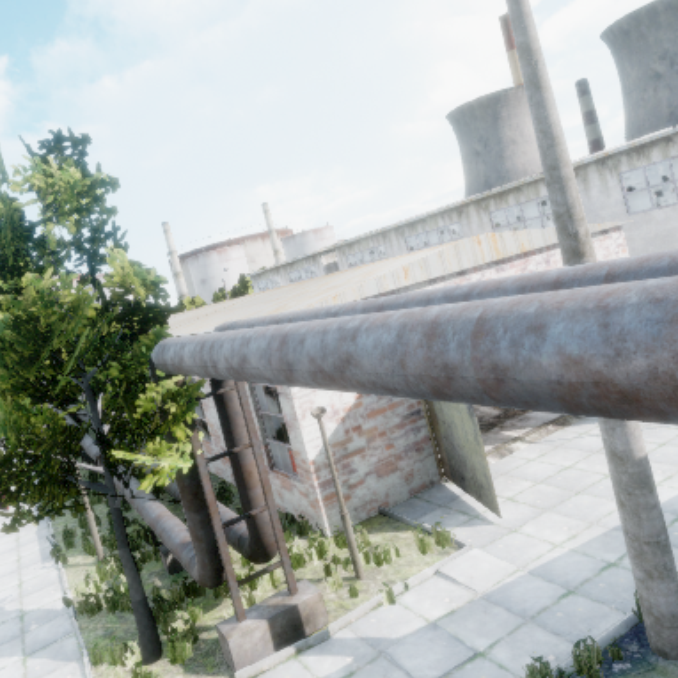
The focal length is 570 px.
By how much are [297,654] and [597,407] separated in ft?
27.7

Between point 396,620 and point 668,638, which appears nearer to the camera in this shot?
point 668,638

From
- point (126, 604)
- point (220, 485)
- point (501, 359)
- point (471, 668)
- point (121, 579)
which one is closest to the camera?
point (501, 359)

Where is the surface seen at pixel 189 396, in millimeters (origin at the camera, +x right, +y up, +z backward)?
(-2294, -862, -8364)

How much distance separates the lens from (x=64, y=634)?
11096 millimetres

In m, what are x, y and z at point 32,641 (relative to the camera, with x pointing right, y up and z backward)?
(-6.26, -6.15, -11.12)

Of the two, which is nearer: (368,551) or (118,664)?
(118,664)

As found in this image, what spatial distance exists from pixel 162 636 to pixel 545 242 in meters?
13.9

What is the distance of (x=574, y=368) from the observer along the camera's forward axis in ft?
8.27

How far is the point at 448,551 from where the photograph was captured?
11.6 meters

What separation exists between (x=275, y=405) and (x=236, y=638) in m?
18.9

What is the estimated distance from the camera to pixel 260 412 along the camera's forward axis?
590 inches

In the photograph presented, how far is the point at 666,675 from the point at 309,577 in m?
5.98

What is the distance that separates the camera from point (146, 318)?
368 inches

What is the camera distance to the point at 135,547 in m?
14.5

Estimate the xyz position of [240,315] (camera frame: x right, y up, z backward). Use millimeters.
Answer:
(-3159, 762, -17447)

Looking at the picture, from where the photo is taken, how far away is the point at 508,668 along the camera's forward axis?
8.31m

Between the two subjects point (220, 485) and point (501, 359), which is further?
point (220, 485)

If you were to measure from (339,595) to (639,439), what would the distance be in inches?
234

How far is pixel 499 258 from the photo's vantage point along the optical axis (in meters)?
16.0

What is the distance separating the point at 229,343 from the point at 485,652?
6.06m

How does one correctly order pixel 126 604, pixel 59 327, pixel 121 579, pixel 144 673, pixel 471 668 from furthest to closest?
pixel 121 579 > pixel 126 604 > pixel 144 673 > pixel 471 668 > pixel 59 327

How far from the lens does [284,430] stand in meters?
19.1
